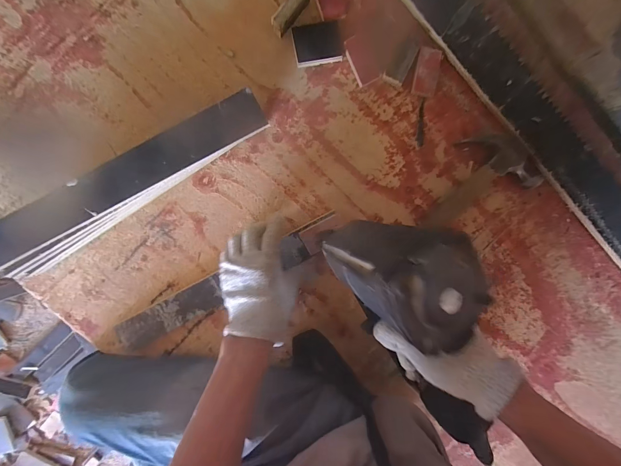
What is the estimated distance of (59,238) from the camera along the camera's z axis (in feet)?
1.208

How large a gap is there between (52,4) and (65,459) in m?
1.624

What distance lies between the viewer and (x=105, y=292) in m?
0.463

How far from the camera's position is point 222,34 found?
1.345 ft

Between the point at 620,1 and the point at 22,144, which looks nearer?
the point at 620,1

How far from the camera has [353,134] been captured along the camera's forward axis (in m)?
0.444

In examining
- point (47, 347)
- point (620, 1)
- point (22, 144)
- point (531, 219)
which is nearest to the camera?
point (620, 1)

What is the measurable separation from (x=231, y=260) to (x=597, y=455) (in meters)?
0.390

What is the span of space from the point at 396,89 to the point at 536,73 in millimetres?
213

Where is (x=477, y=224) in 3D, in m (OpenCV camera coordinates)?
(0.271, -0.014, 0.485)

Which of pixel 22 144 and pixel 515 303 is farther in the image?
pixel 515 303

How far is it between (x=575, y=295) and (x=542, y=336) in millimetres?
89

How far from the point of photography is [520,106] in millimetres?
448

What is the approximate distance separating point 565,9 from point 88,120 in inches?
26.84

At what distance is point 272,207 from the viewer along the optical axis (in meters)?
0.453

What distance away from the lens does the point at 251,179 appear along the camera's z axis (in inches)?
17.53

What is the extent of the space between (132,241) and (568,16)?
70.5cm

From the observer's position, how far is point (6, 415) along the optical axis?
1158mm

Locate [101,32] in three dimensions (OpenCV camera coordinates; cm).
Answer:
(-28.1, -26.9, 40.2)

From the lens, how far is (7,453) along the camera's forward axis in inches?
46.53

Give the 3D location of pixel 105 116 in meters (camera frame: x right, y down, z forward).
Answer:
(-0.287, -0.163, 0.418)

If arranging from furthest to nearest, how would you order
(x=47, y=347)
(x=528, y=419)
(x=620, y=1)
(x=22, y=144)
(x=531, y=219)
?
(x=47, y=347) → (x=531, y=219) → (x=22, y=144) → (x=620, y=1) → (x=528, y=419)

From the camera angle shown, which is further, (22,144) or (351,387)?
(22,144)
